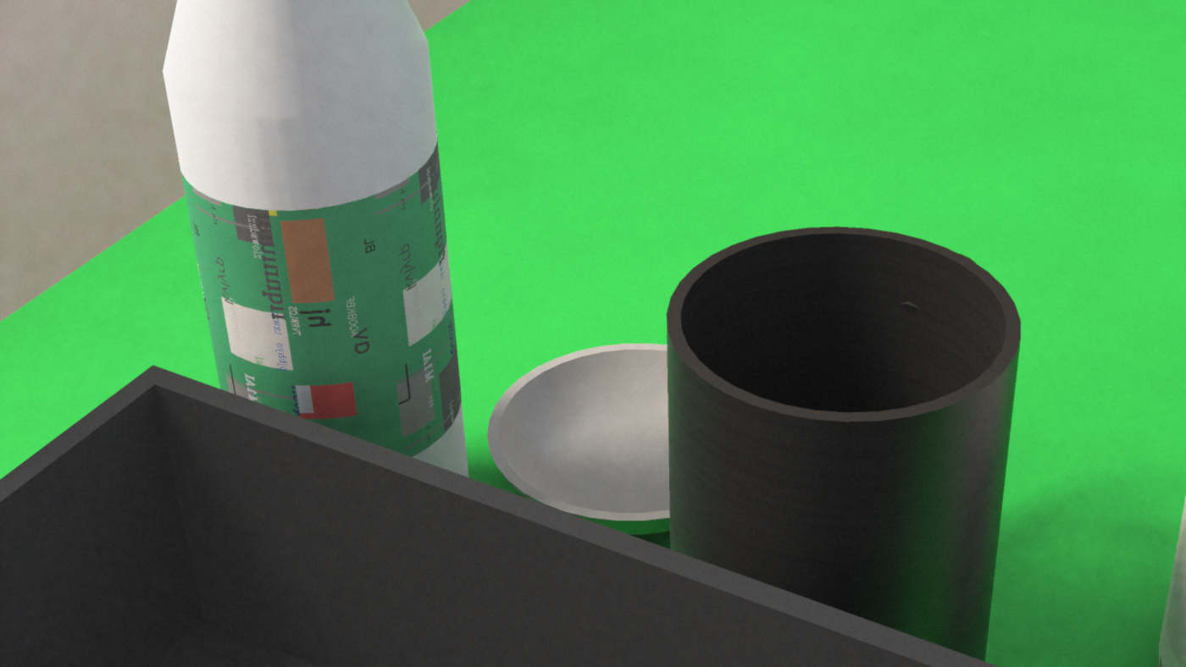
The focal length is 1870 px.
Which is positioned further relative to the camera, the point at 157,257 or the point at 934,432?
the point at 157,257

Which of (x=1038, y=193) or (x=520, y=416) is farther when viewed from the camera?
(x=1038, y=193)

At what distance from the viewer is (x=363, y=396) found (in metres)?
0.444

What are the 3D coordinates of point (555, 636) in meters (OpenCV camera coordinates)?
(-0.008, 0.065, 0.399)

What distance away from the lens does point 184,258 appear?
2.034ft

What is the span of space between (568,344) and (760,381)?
0.447 ft

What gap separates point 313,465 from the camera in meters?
0.413

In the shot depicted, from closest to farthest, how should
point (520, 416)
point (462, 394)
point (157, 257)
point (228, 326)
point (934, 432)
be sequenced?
point (934, 432) < point (228, 326) < point (520, 416) < point (462, 394) < point (157, 257)

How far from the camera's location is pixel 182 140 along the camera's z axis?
41.9cm

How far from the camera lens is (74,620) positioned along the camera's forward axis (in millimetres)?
427

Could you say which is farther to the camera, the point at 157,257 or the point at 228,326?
the point at 157,257

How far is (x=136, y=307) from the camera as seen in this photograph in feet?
1.955

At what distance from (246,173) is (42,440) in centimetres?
16.7

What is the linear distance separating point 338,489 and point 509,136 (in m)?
0.291

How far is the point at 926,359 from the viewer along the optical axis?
431 millimetres

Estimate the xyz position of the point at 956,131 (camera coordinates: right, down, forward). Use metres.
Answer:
(0.131, -0.073, 0.673)

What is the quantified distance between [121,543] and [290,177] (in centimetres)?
9.7

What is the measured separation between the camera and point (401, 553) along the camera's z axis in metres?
0.413

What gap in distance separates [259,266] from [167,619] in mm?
96

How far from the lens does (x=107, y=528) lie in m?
0.428

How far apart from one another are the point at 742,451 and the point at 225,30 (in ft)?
0.463

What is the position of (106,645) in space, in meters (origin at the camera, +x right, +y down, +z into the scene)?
(-0.114, 0.073, 0.439)

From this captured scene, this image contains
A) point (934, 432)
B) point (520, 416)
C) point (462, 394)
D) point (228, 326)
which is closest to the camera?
point (934, 432)
